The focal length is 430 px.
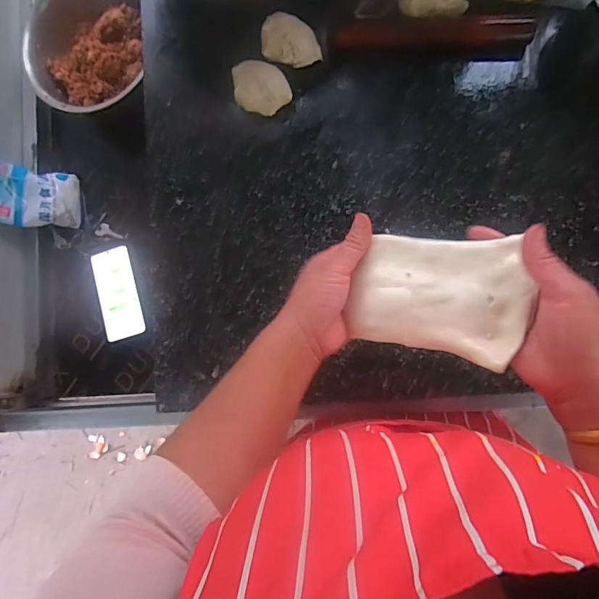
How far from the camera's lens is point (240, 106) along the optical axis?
530mm

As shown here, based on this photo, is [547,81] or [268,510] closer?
[268,510]

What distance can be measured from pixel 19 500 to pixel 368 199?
1.591 meters

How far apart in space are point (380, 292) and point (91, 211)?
619 millimetres

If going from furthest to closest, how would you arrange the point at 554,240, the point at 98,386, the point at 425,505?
the point at 98,386 → the point at 554,240 → the point at 425,505

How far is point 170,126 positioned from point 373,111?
0.255 meters

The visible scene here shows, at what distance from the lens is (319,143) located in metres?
0.525

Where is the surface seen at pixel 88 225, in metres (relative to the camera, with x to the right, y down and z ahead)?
(-0.376, -0.131, 0.775)

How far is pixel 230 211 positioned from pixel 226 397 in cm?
27.3

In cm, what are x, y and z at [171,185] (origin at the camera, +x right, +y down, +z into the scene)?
(-16.1, -14.4, 54.7)

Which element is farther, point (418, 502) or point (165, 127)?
point (165, 127)

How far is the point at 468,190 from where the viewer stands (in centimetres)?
49.6

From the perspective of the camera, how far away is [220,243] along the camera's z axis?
0.534m

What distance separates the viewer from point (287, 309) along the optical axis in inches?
14.85

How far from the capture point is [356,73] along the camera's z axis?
1.709 feet

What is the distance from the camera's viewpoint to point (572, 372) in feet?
0.996

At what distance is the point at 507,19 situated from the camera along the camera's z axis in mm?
486

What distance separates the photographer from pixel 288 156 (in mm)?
527

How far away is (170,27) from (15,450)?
4.741 feet

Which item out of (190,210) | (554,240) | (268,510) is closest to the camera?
(268,510)

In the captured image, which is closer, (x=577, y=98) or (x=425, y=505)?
(x=425, y=505)

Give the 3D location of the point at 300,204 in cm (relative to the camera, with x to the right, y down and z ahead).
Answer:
(0.1, -11.4, 52.3)

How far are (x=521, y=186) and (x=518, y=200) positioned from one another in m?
0.017
